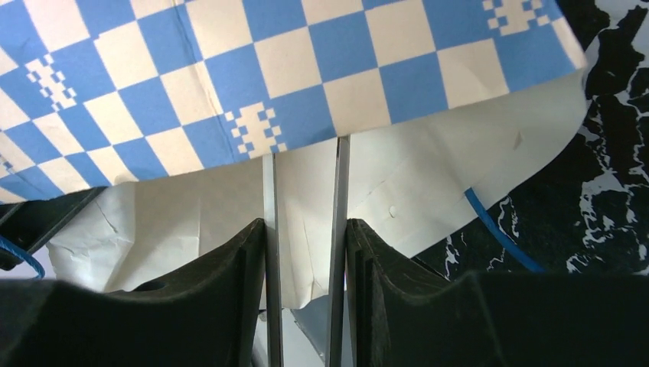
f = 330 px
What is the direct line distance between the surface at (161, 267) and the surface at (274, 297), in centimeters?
around 15.3 centimeters
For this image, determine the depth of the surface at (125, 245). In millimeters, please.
around 222 millimeters
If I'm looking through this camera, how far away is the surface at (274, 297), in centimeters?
around 13.6 centimeters
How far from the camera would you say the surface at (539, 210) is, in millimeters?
around 155 millimeters
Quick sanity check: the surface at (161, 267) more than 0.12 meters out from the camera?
yes
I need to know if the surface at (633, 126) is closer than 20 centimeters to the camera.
yes
